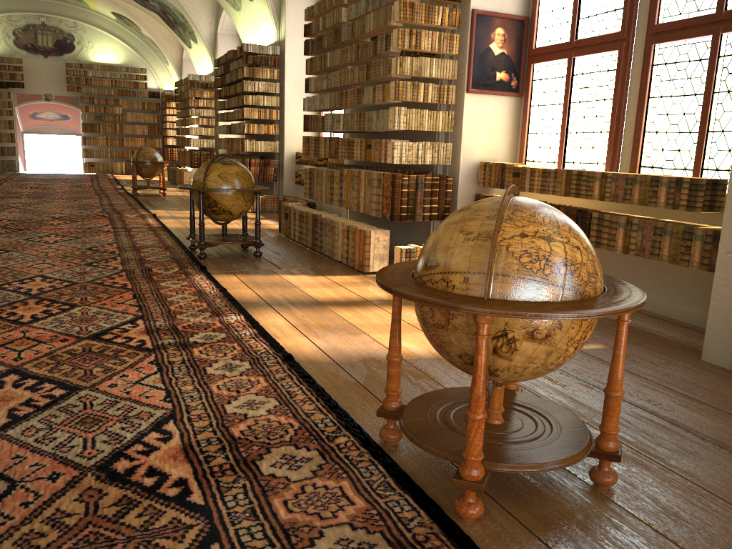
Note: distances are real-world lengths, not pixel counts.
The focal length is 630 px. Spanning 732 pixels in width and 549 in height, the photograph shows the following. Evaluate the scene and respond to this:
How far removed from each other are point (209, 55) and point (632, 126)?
18.3 m

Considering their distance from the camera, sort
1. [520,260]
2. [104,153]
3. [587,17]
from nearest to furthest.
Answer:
1. [520,260]
2. [587,17]
3. [104,153]

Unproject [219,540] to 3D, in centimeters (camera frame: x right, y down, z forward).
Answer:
(-59, 102, 254)

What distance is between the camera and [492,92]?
8202 millimetres

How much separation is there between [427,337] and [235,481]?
1.14 metres

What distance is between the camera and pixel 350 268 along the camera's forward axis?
8.53 meters

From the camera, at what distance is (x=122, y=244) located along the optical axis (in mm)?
9601

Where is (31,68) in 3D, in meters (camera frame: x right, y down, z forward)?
(-14.75, -9.63, 27.98)

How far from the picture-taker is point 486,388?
2.95 m

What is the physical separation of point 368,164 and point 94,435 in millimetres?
7956

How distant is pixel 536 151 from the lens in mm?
8237

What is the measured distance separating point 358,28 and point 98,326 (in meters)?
5.51

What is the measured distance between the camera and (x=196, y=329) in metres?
5.39

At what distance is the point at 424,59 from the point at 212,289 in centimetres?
380

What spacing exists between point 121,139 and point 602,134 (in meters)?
26.6

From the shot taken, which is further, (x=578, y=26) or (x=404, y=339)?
(x=578, y=26)

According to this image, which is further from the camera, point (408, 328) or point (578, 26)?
point (578, 26)

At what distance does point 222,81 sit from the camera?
16625mm

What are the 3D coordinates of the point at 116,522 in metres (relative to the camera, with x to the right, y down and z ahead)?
(-1.04, 0.98, 2.64)

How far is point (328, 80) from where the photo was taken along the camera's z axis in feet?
32.3

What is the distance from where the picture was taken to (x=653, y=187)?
5.82 meters

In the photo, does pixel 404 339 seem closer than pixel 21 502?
No

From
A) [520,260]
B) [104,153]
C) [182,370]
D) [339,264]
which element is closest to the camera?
[520,260]
